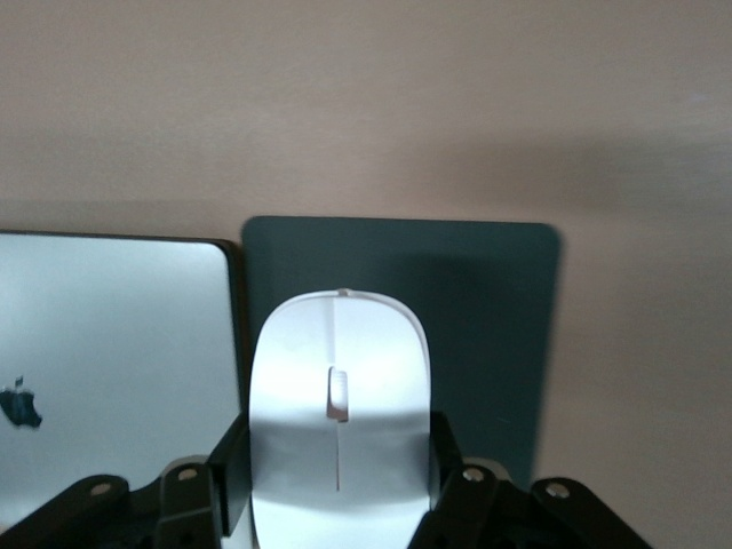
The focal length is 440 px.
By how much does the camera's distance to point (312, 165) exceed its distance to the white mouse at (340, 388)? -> 8.6 centimeters
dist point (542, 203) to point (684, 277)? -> 7.4 centimeters
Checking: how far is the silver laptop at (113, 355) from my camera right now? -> 25.5 centimeters
